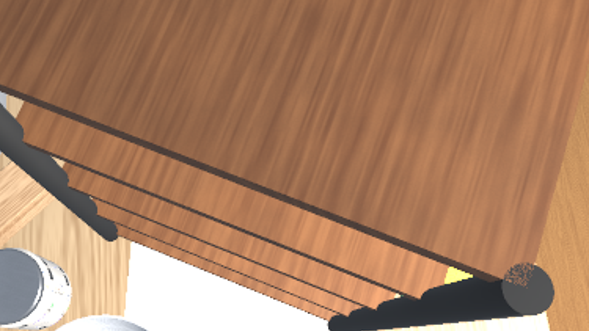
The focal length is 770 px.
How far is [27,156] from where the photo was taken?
19.96 inches

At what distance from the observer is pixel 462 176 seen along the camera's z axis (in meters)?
0.349

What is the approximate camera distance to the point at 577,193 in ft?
5.501

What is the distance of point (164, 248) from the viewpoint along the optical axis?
0.913 m

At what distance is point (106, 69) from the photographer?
0.346m

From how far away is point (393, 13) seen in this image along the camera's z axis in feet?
1.193
